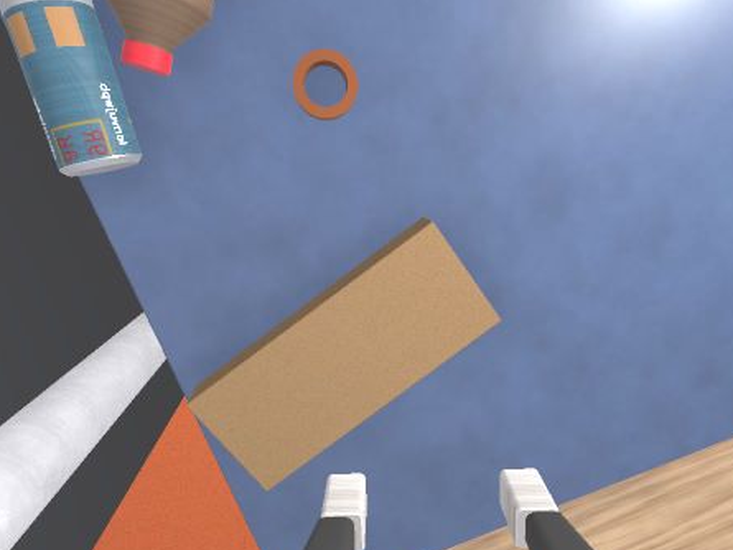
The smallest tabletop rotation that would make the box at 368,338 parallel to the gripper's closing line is 34°.
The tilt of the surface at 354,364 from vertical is 90°.
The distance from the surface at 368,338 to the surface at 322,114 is 17.1cm.
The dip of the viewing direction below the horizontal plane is 77°.
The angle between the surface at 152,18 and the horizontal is 41°.
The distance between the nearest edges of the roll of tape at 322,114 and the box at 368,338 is 10.1cm.
